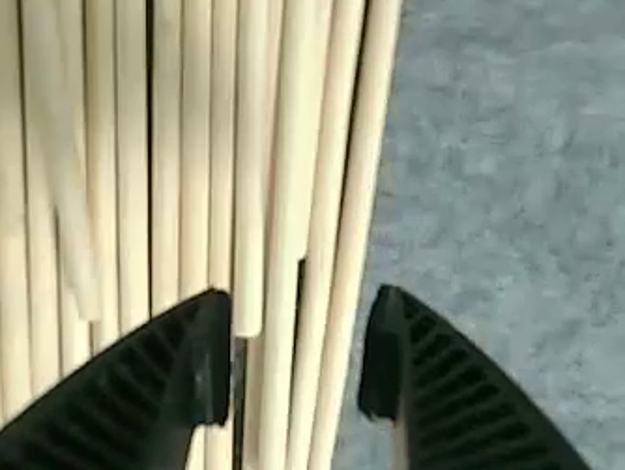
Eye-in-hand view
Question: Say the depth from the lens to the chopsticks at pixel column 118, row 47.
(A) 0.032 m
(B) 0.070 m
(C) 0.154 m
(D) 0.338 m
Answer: (C)

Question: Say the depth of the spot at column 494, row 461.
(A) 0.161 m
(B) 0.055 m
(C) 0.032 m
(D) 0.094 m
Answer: (D)

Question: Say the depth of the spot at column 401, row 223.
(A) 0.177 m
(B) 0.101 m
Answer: (A)

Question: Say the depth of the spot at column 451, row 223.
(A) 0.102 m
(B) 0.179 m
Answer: (B)

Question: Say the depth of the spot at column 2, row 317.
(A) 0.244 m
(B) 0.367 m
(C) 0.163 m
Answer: (C)

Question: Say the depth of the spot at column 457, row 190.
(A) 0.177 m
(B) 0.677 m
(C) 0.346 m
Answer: (A)

